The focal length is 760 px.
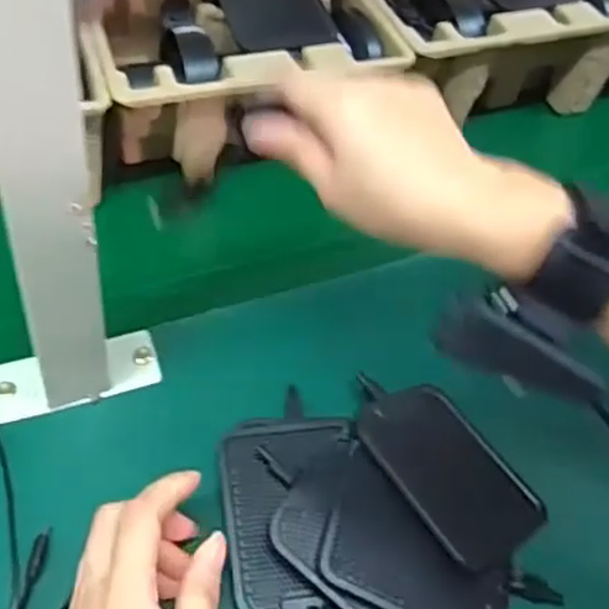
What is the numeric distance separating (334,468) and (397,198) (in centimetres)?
16.9

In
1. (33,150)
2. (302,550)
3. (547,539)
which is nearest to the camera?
(33,150)

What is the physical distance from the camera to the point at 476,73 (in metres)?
0.609

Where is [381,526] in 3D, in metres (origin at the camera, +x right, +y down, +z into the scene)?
(0.038, 0.112, 0.425)

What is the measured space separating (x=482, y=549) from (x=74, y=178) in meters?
0.284

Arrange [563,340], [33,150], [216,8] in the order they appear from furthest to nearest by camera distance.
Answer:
[216,8] → [563,340] → [33,150]

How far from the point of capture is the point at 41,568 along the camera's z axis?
0.404 m

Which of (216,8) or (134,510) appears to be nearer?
(134,510)

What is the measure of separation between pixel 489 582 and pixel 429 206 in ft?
0.685

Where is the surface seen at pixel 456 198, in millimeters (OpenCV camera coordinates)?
(63, -46, 325)

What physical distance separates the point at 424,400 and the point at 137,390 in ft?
0.569

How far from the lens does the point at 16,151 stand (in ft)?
0.985

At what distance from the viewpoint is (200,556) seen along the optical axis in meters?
0.384

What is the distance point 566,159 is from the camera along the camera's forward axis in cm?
71.9

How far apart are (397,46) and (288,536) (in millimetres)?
351

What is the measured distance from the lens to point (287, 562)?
0.414 meters

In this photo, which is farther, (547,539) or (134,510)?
(547,539)

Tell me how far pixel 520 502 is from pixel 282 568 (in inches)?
5.66

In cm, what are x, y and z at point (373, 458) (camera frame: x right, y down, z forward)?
(3.6, 8.1, 43.9)

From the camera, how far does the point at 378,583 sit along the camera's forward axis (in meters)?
0.413

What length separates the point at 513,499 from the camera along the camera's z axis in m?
0.464

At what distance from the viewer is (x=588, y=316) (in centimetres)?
32.8

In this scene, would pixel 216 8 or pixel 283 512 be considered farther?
pixel 216 8
